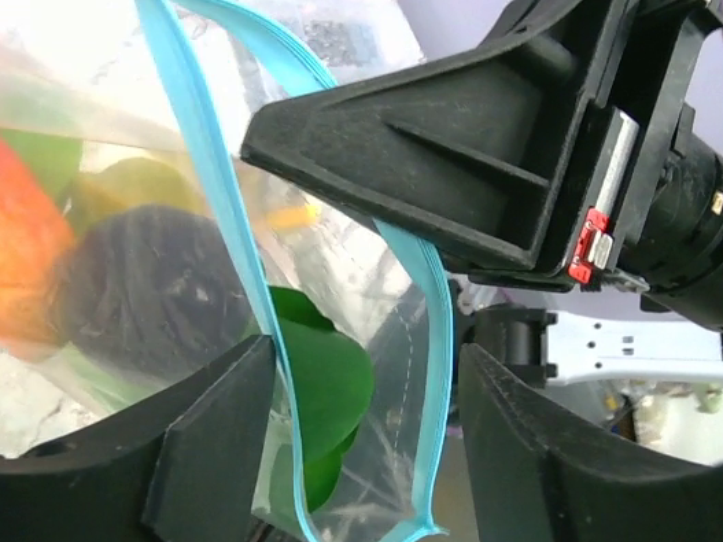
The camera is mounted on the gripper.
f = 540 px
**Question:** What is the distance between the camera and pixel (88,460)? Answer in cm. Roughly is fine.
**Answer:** 7 centimeters or so.

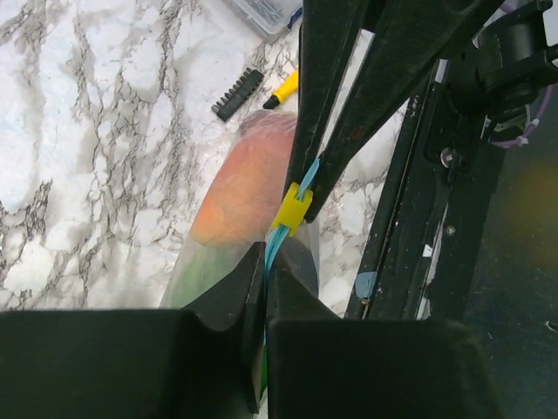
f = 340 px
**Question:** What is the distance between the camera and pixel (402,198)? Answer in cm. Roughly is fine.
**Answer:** 45 centimeters or so.

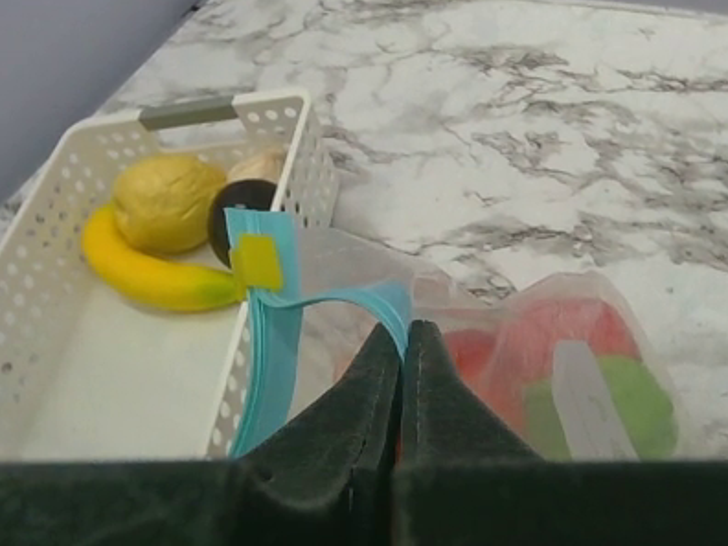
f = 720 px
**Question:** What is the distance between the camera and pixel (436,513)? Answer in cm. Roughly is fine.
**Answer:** 3 centimeters or so.

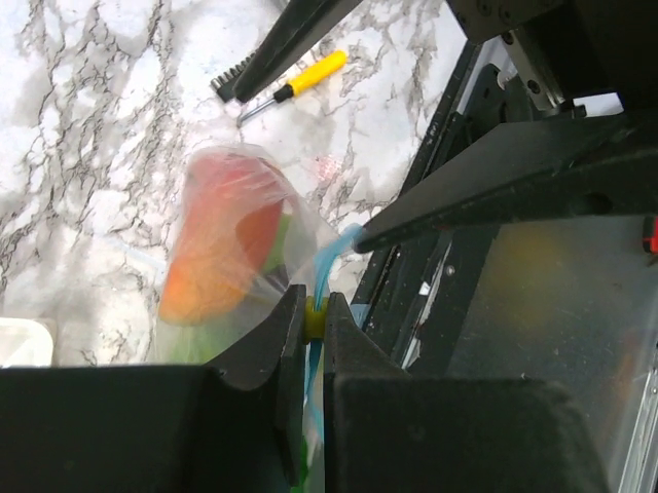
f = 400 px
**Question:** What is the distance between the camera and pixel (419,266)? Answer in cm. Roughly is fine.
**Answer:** 49 centimeters or so.

